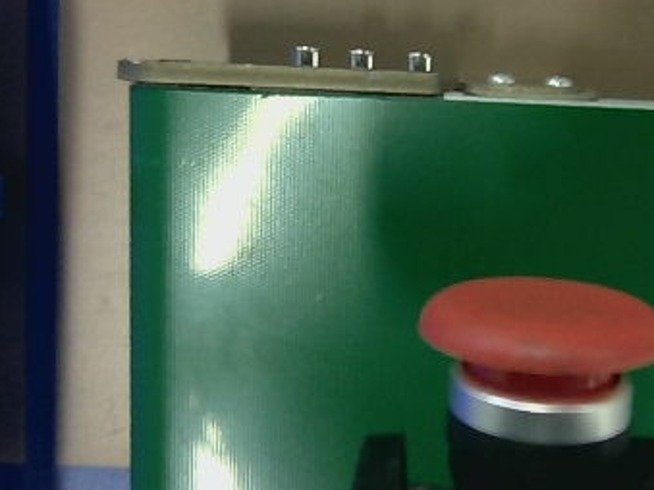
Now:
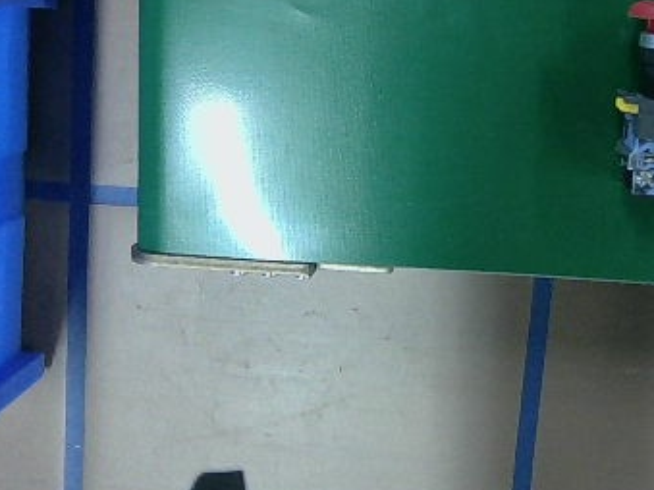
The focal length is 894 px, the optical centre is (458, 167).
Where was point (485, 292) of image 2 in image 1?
out of view
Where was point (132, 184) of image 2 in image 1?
[119, 463]
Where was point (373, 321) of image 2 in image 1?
out of view
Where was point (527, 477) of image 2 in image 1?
out of view
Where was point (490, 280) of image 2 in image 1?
out of view
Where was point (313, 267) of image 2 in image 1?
out of view
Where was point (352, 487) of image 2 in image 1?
out of view
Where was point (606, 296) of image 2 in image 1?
out of view
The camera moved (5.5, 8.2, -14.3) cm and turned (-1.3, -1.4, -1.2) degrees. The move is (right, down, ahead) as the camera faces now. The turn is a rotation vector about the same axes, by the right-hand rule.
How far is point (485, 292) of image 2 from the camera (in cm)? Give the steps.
Same point in image 1: out of view, so can't triangulate
Depth by eye ≈ 46.1 cm
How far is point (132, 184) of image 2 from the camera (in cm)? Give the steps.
Same point in image 1: (119, 463)
Lens distortion: small
With the camera's turn undone = (119, 463) rotated by (1.3, 1.4, 1.2) degrees = (140, 431)
Parallax in y = 431 - 184 = 247 px
Pixels from centre = 431 - 167 = 264 px
Depth = (focal length × move down - pixels from centre × move ahead) / parallax = (894 × 8.2 - 264 × (-14.3)) / 247 = (7330.8 - (-3775.2)) / 247 = 11106 / 247 = 45.0 cm
